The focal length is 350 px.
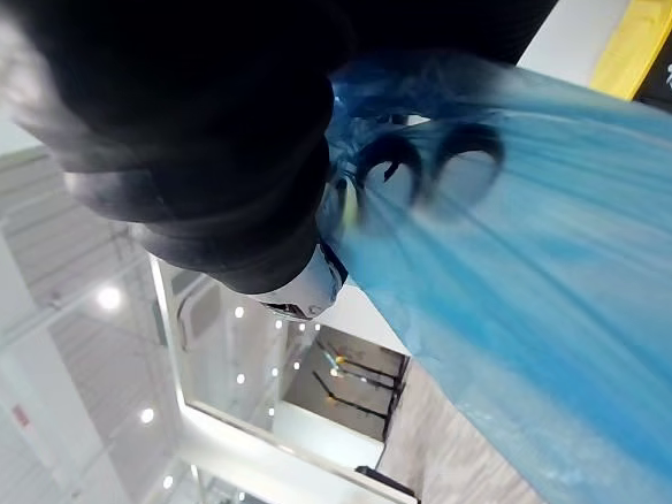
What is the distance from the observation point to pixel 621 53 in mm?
1048

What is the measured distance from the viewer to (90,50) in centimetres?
8.6

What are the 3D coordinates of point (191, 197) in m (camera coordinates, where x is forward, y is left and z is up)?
(0.111, 0.047, 0.018)

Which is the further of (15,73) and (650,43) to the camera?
(650,43)

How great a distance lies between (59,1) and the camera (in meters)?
0.084

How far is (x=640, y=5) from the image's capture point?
1.012 metres

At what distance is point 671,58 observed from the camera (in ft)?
3.017

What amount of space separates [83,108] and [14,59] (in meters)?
0.021

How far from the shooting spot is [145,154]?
105 mm

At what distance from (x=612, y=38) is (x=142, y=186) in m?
1.500

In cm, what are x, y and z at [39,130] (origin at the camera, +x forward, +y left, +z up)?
(10.1, 8.9, 3.7)

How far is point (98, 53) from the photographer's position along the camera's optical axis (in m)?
0.087

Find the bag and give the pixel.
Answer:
(559, 323)

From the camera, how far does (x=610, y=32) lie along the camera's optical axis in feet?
3.660

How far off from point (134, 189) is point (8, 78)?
1.63 inches

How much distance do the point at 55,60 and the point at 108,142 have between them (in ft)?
0.076

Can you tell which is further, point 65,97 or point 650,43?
point 650,43
